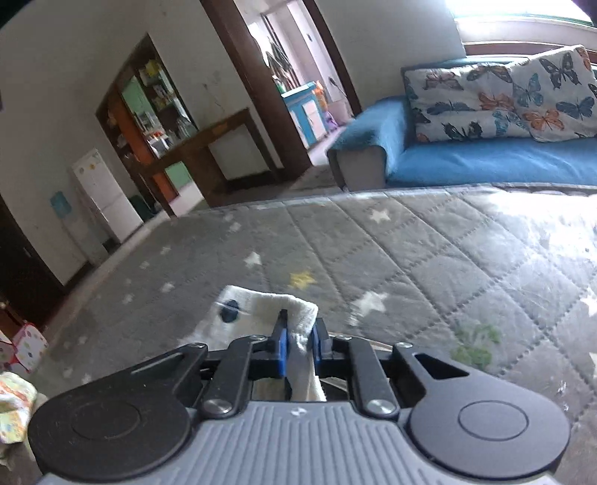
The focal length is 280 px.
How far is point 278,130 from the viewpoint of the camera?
2150 mm

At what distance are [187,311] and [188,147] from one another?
1.839 m

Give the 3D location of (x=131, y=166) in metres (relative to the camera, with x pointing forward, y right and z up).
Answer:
(3.590, -2.630, 1.450)

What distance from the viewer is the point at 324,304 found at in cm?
21.4

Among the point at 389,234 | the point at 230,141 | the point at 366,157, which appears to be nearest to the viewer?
the point at 389,234

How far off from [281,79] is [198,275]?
11.343 feet

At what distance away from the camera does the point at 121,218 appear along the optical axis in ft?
11.046

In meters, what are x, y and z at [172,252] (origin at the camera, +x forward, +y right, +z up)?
(0.434, -0.213, 0.012)

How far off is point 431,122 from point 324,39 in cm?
92.8

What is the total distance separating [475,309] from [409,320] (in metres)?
0.047

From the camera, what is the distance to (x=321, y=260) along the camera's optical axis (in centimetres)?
25.9

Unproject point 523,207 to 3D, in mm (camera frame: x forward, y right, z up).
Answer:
(194, 209, 48)

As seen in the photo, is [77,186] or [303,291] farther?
[77,186]

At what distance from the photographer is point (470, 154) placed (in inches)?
35.46

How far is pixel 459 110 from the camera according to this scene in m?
1.029

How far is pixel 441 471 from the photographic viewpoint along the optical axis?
35 millimetres

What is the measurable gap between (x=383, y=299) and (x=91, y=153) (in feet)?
14.408

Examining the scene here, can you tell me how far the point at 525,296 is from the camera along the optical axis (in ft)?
0.456

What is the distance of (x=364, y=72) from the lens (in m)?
1.413

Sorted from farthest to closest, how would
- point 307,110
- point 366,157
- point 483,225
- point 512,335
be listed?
point 307,110 > point 366,157 > point 483,225 > point 512,335

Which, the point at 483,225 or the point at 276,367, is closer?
the point at 276,367

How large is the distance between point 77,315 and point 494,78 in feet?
5.761

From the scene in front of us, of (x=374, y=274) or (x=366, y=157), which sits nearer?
(x=374, y=274)
